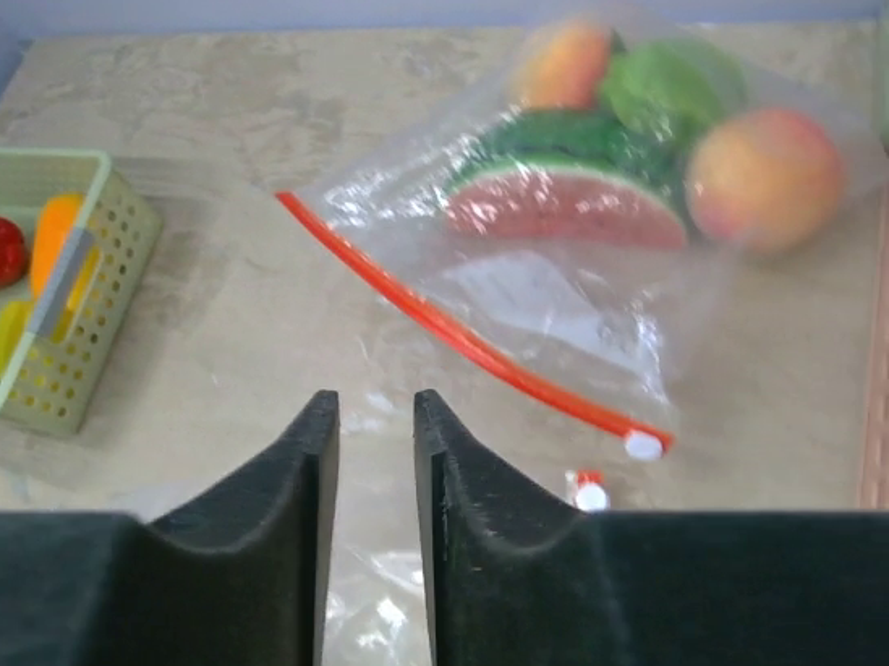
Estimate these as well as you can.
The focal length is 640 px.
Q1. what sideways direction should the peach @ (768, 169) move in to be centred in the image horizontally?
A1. left

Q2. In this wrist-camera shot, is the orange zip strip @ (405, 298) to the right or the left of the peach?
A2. left

